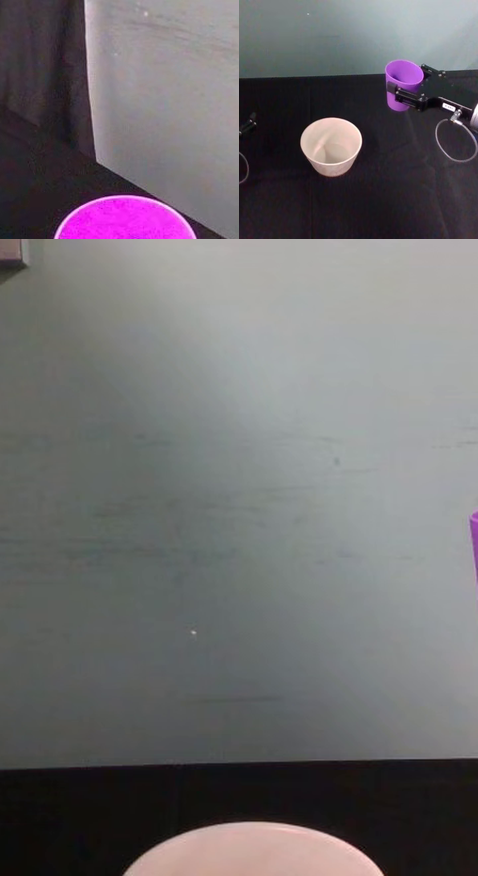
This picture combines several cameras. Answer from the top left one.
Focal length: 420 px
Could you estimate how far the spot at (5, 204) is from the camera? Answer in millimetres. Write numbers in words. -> Five hundred eighty-five millimetres
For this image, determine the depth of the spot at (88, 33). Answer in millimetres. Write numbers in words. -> One thousand fifty-two millimetres
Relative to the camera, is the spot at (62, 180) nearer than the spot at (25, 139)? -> Yes
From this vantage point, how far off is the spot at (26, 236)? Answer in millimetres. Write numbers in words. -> Five hundred thirty-one millimetres
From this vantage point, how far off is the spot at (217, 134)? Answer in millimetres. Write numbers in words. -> Eight hundred sixty-seven millimetres
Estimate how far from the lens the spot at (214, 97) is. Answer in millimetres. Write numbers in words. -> Eight hundred forty-five millimetres
